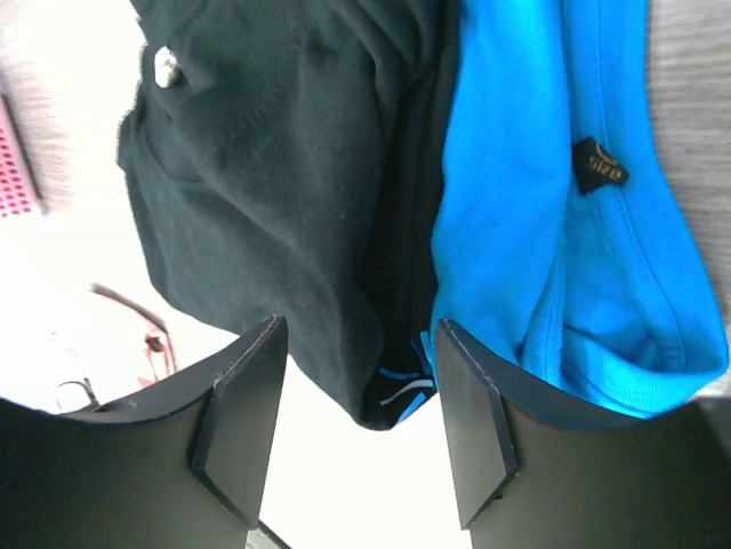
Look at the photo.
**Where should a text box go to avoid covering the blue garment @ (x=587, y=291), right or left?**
left

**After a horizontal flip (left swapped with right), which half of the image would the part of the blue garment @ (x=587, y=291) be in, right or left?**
left

